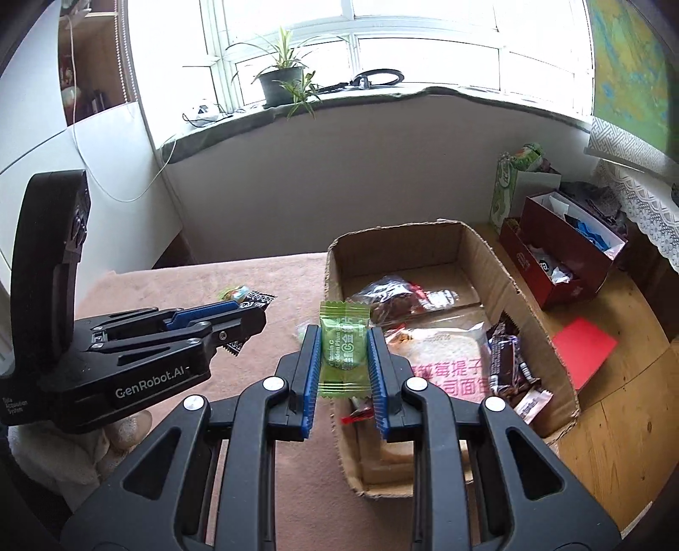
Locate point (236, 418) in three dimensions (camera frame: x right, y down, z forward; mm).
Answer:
(-29, 42, 60)

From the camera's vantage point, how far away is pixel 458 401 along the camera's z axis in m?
0.072

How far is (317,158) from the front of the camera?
2.294 feet

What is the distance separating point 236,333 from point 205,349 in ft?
0.124

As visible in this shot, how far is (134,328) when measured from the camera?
0.126 metres

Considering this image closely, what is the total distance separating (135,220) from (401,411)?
2.804 feet

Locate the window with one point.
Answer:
(424,55)

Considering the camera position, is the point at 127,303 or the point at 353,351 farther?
the point at 127,303

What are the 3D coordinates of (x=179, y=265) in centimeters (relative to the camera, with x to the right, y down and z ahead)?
(-62.2, -1.2, 87.6)

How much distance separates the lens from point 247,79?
113.3cm

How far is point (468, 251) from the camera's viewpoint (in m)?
0.288

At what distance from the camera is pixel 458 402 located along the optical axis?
0.072 metres

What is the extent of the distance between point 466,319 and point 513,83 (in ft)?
5.439

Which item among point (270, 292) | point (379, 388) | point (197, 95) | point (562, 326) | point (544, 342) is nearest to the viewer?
point (379, 388)

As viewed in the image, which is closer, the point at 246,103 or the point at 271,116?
the point at 271,116

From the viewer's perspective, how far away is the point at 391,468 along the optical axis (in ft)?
0.479

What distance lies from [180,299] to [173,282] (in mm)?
58

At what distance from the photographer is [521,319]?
19.1cm
